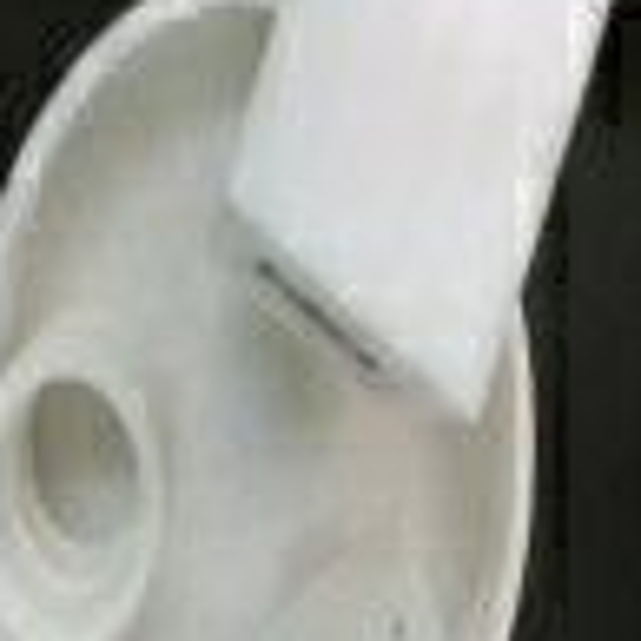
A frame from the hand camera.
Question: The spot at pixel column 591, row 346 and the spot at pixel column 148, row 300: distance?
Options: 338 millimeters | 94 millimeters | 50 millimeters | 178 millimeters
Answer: 94 millimeters

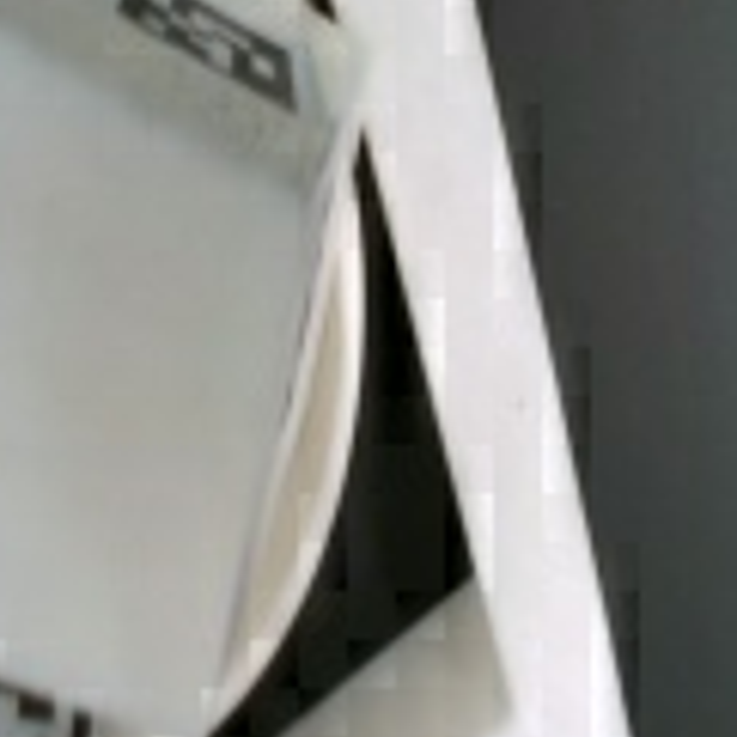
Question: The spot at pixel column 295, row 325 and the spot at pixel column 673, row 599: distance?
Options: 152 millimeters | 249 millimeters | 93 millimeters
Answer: 152 millimeters

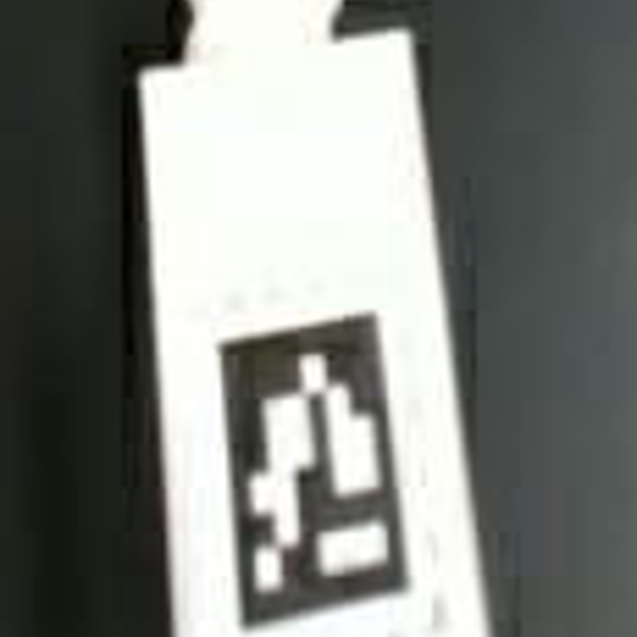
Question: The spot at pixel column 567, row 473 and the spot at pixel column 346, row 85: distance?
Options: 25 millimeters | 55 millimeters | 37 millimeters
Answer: 55 millimeters

